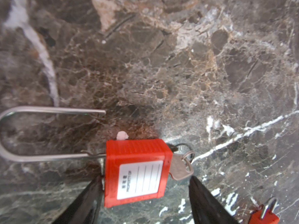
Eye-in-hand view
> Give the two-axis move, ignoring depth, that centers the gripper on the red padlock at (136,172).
0.2in left and 0.6in up.
